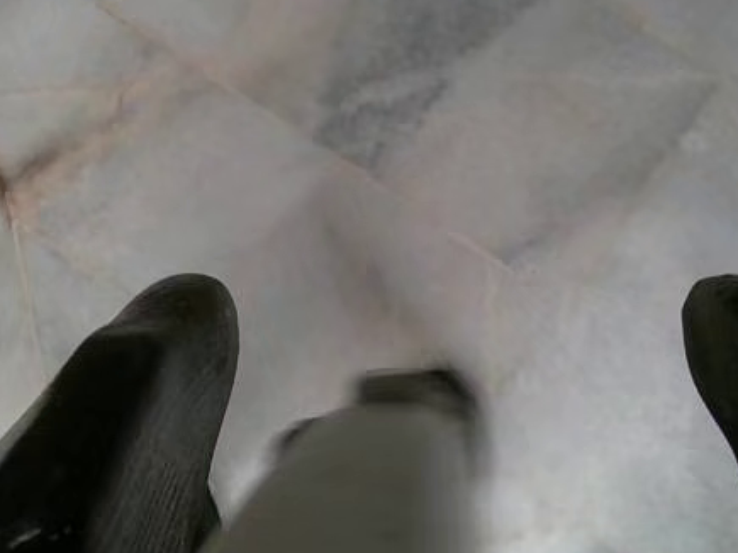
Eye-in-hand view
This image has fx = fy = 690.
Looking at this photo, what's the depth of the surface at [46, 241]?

72.7 cm

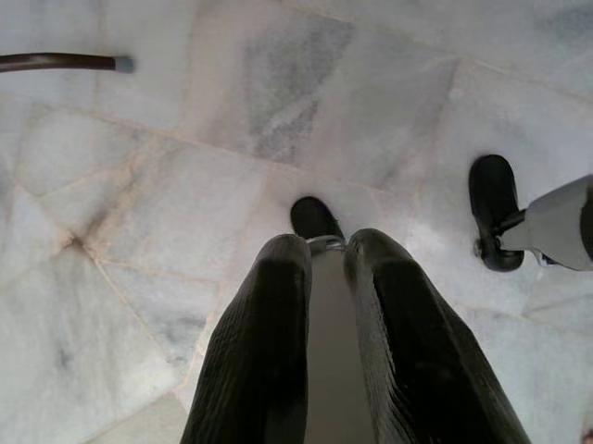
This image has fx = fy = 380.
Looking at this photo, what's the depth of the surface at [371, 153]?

64.1 cm

